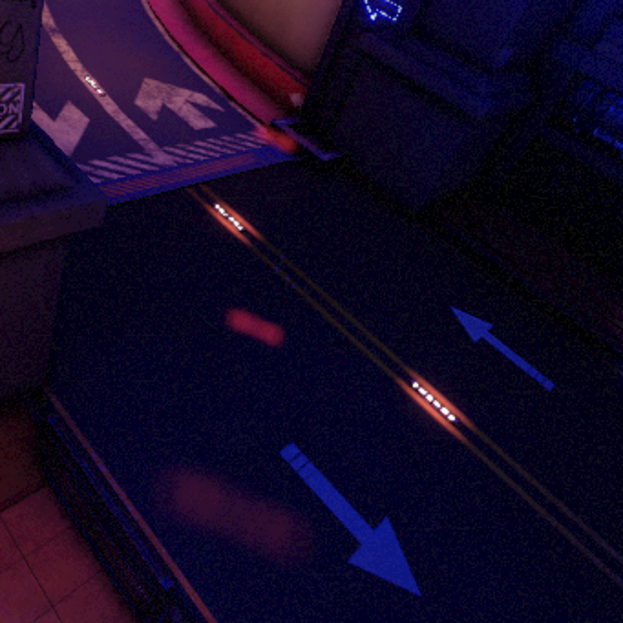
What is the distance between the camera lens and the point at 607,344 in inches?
656

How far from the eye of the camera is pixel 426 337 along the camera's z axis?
14.2m

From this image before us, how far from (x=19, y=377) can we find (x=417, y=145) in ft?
42.2

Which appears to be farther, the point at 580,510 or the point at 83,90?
the point at 83,90

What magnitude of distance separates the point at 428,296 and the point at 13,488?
10519 mm

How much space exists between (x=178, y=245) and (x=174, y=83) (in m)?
8.84

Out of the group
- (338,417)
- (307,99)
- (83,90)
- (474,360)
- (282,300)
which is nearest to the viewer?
(338,417)

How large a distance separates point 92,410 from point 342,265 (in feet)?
24.5

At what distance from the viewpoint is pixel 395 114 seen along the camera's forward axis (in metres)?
17.3

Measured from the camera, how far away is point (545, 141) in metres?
19.4

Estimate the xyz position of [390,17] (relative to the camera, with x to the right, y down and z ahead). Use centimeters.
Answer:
(234, -884, 1655)

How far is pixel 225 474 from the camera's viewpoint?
32.2 feet

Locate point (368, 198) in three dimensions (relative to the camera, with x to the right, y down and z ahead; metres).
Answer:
(1.71, -3.63, 18.06)

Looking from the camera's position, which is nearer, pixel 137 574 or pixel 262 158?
pixel 137 574

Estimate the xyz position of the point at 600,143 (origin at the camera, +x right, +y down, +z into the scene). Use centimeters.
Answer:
(962, -577, 1977)

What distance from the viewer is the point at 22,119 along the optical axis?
6.06 m

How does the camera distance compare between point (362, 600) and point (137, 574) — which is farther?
point (362, 600)

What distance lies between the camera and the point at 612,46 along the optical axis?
55.4 feet

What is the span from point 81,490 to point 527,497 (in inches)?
317

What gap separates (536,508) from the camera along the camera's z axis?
38.9 ft

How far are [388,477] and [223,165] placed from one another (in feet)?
31.5

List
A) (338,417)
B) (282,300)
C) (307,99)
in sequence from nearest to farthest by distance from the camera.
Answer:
(338,417) → (282,300) → (307,99)

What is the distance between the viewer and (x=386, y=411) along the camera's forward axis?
12104 mm
